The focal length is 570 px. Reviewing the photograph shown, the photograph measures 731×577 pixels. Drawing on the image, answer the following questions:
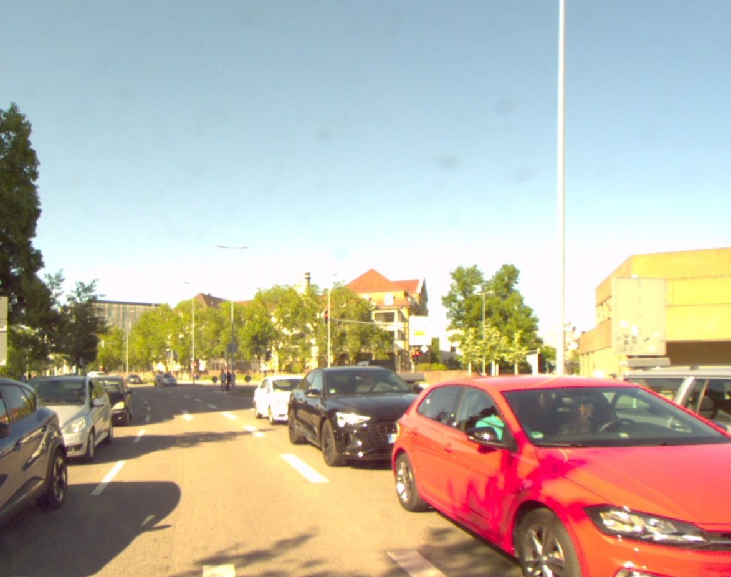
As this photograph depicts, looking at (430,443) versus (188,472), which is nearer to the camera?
(430,443)

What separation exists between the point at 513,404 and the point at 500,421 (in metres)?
0.30

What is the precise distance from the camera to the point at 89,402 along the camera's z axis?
11.4 metres

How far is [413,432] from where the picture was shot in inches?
243

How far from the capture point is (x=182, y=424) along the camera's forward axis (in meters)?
17.1

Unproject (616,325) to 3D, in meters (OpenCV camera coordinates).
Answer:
(4.81, 0.89, 13.36)

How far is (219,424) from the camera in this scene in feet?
56.7

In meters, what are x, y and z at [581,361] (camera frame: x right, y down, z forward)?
(19.27, 7.47, 60.66)

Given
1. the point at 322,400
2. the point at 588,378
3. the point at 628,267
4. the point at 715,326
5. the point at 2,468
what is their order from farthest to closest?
1. the point at 588,378
2. the point at 628,267
3. the point at 715,326
4. the point at 322,400
5. the point at 2,468

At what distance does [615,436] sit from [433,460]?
161cm

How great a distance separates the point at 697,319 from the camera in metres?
34.6

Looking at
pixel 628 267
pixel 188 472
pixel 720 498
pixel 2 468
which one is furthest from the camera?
pixel 628 267

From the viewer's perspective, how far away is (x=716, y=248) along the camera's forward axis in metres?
35.0

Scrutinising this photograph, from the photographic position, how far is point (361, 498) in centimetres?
728

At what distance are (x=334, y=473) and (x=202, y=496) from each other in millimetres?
2405

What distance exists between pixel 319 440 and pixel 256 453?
2.35m

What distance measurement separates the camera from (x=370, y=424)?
857 centimetres

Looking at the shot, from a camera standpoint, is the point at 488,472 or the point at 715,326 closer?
the point at 488,472

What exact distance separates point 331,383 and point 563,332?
24.3 ft

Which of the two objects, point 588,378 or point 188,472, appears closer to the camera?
point 188,472

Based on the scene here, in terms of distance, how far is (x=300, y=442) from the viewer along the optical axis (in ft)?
37.2

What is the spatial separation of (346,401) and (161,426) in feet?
31.2

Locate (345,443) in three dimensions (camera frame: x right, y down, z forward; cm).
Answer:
(-35, 230, 842)
